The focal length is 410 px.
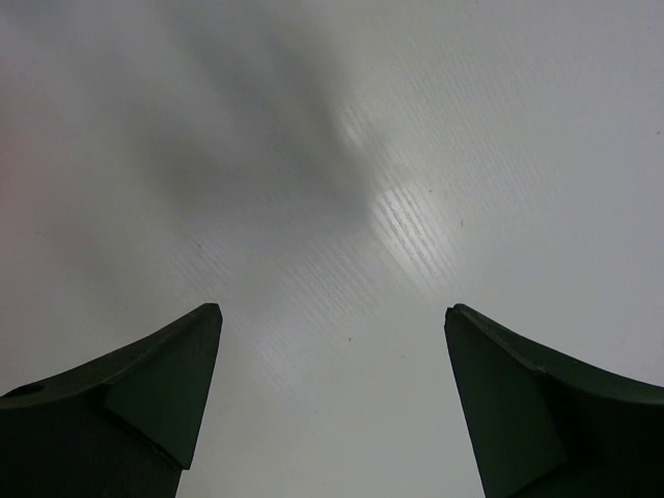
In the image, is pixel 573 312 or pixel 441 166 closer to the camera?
pixel 441 166

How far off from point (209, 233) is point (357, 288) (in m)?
0.101

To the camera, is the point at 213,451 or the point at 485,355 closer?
the point at 485,355

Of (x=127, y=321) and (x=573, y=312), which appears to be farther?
(x=573, y=312)

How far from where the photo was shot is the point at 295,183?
246 mm

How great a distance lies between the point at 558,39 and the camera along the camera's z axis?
0.229 m

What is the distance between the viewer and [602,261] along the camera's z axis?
10.89 inches

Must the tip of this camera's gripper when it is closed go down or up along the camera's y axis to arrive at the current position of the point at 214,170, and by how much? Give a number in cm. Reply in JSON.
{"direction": "up", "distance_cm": 7.1}

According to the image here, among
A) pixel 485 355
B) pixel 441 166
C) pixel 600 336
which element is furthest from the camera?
pixel 600 336

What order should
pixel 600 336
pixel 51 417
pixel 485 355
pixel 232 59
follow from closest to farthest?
pixel 51 417 < pixel 485 355 < pixel 232 59 < pixel 600 336

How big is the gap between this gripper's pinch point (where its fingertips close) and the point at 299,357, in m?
0.148

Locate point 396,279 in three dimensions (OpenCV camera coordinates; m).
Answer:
(0.038, 0.017, 0.271)

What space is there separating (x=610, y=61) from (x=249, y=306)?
264 millimetres

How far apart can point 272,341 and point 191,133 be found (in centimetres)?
14.3

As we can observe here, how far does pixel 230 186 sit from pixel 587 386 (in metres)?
0.213

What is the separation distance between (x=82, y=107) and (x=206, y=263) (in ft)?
0.363

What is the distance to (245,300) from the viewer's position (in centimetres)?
26.9

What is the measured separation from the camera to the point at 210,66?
0.730 ft

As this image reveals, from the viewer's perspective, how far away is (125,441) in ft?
0.268

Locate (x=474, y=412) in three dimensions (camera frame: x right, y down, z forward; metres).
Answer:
(0.040, 0.047, 0.120)

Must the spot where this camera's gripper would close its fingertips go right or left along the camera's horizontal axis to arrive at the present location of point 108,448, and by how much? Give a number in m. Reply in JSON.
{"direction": "left", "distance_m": 0.041}

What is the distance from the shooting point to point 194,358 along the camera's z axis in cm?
12.2

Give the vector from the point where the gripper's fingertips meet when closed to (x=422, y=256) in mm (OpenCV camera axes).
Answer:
(57, -20, 118)

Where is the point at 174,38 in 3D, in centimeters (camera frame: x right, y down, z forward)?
(-8.8, -11.6, 21.7)

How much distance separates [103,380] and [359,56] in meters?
0.207

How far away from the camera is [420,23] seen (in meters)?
0.222

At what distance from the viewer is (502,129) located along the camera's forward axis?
243mm
